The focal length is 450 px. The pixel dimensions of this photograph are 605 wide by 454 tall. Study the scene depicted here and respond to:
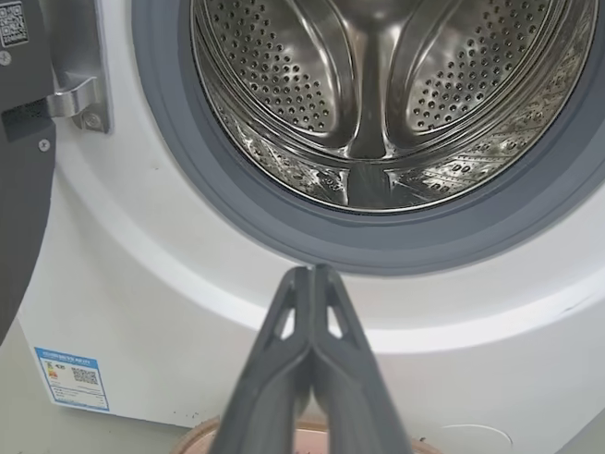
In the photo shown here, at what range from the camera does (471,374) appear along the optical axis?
42.8 centimetres

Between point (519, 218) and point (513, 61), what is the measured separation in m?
0.413

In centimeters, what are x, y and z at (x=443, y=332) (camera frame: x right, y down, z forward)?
(13.1, 9.8, 41.5)

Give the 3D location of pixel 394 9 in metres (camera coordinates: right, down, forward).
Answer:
(0.124, -0.292, 0.621)

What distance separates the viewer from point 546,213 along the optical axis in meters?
0.339

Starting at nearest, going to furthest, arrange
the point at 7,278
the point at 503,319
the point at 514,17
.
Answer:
the point at 7,278 < the point at 503,319 < the point at 514,17

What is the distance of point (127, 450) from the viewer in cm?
54.5

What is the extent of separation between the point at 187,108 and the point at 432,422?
0.404 metres

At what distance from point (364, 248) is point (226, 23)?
1.475 feet

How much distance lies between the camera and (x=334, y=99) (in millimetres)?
704

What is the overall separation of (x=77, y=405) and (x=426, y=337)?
0.423 m

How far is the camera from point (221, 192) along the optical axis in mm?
362

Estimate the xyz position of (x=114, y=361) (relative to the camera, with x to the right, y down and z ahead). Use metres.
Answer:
(-0.197, 0.141, 0.477)

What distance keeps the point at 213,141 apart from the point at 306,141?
0.384 meters

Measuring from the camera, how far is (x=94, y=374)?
0.496 metres

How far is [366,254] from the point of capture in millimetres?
384

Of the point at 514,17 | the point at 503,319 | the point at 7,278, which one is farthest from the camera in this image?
the point at 514,17

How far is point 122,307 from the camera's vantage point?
424 mm

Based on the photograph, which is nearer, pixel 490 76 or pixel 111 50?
pixel 111 50

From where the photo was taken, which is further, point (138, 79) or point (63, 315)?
point (63, 315)

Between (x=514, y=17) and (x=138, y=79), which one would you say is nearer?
(x=138, y=79)

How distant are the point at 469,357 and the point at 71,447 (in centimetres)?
47.5

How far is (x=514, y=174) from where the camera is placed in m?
0.383
